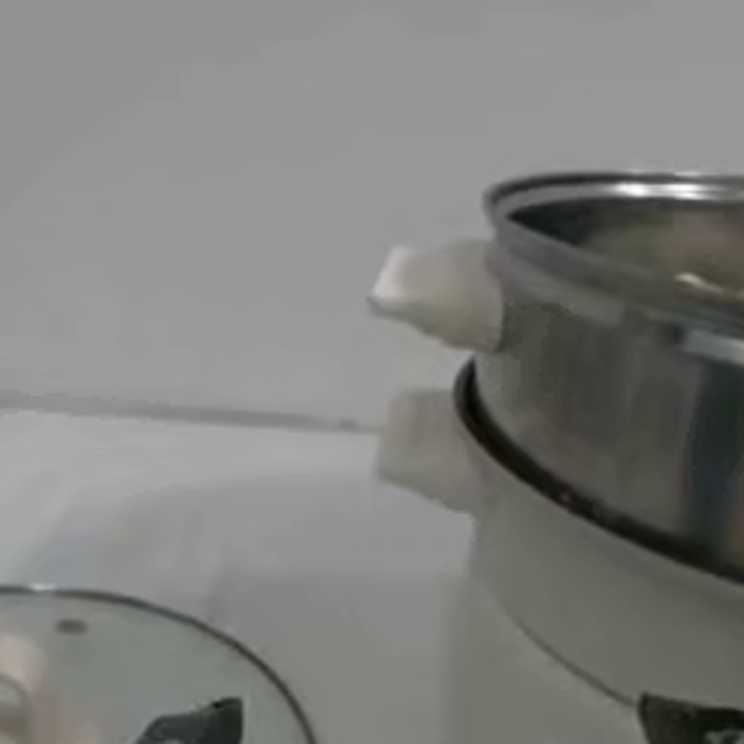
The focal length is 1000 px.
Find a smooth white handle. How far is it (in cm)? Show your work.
Location: (434, 291)
Edge pixels: (370, 294), (500, 294)
Span in the image = 500 − 370 = 130 px
True span ≈ 4.3 cm
Depth = focal length × true span / span in the image = 1000 × 4.3 / 130 = 33.1 cm
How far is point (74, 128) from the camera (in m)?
0.646
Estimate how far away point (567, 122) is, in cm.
63.4
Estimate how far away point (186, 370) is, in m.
0.711
